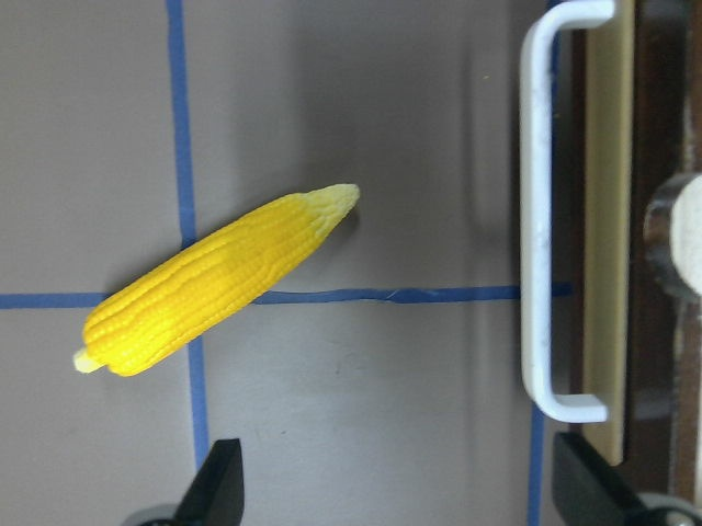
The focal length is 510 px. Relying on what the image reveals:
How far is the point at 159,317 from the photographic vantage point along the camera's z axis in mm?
286

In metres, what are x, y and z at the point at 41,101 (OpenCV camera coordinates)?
(-0.191, -0.100, 0.309)

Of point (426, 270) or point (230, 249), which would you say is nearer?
point (230, 249)

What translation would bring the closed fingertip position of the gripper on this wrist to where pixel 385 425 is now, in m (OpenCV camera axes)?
(0.010, 0.058, 0.206)

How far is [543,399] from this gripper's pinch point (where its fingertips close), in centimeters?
9.2

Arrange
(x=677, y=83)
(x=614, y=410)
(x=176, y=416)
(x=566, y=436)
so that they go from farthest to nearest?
(x=176, y=416) > (x=614, y=410) > (x=677, y=83) > (x=566, y=436)

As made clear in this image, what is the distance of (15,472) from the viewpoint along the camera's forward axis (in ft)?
1.129

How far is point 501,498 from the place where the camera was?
385 mm

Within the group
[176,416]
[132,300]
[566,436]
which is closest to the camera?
[566,436]

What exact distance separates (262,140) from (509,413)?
0.261 m

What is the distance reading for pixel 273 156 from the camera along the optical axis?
0.329 m

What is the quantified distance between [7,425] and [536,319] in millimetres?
343

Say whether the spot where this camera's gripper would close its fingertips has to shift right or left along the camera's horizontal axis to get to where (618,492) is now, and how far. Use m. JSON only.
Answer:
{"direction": "right", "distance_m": 0.046}

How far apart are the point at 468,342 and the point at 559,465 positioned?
223 mm

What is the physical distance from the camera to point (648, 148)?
0.205 metres

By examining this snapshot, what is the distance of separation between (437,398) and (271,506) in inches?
5.63

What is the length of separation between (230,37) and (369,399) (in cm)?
25.6

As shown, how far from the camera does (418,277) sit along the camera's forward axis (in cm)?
35.2

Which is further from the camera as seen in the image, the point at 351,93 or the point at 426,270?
the point at 426,270

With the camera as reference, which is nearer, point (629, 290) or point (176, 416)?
point (629, 290)

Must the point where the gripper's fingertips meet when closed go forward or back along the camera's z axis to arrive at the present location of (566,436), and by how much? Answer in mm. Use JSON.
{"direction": "back", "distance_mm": 22}

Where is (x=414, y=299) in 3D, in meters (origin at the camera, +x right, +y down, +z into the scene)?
(0.042, 0.024, 0.353)

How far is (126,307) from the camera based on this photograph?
0.287 m

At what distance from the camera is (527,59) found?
0.197 meters

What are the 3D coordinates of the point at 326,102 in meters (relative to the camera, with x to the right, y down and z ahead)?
(-0.018, -0.105, 0.327)

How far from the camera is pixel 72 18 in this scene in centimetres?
30.4

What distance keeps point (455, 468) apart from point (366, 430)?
0.245 feet
